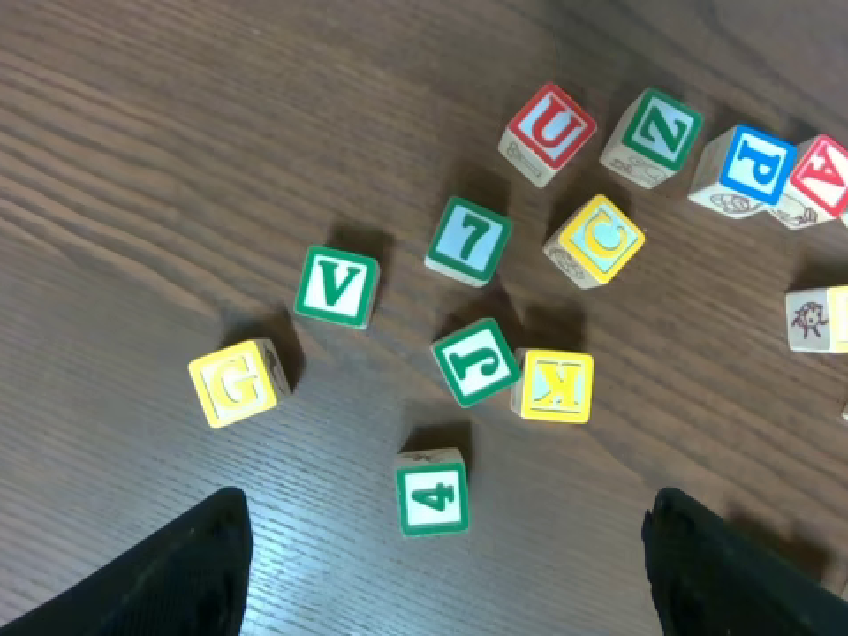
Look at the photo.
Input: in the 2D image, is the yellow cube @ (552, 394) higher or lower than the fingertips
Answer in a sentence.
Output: The yellow cube @ (552, 394) is higher in the 2D image.
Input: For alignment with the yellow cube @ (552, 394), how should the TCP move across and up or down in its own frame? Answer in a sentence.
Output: The gripper should go 47 mm to the right and 67 mm down.
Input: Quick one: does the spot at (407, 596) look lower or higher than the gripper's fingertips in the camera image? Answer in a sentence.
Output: In the camera image, the spot at (407, 596) appears lower than the gripper's fingertips.
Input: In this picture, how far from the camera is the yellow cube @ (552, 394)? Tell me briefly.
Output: That's 249 mm.
